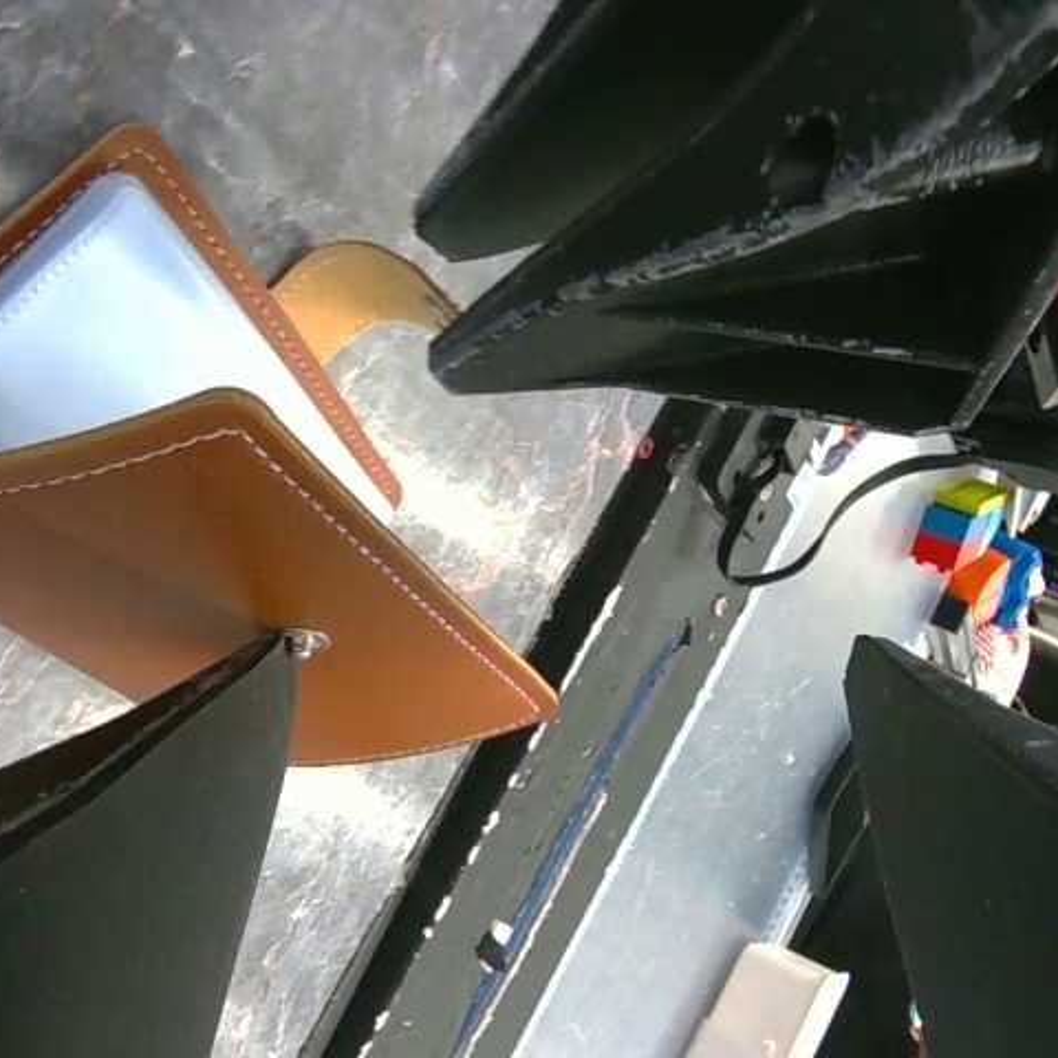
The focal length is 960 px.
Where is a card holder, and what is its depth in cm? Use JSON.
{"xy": [142, 516], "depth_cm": 12.1}
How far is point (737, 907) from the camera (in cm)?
62.4
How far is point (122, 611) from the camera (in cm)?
14.1
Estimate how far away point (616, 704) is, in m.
0.379
